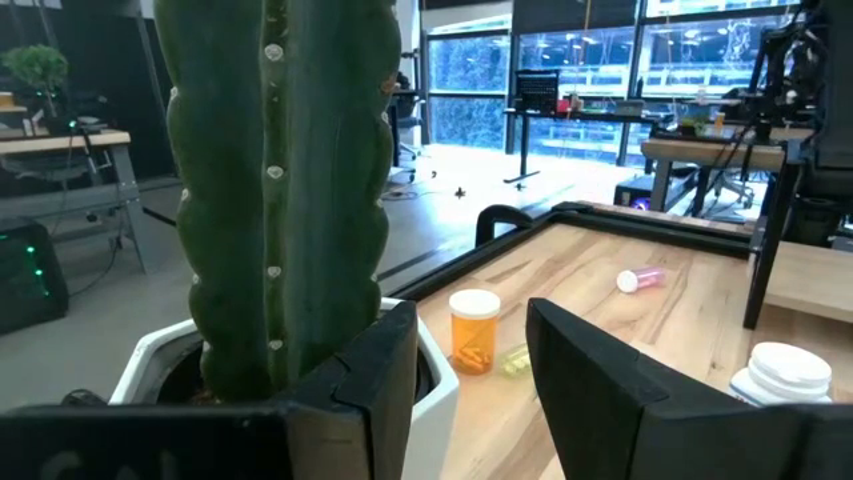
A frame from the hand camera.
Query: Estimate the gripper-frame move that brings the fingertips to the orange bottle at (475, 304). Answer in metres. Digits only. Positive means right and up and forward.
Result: (0.028, -0.125, 0.244)
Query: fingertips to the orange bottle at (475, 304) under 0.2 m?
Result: no
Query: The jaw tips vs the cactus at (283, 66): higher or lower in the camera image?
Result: lower
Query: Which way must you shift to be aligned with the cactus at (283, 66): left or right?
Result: left
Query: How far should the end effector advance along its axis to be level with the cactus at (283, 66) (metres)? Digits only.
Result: 0.021
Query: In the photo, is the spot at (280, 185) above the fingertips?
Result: yes
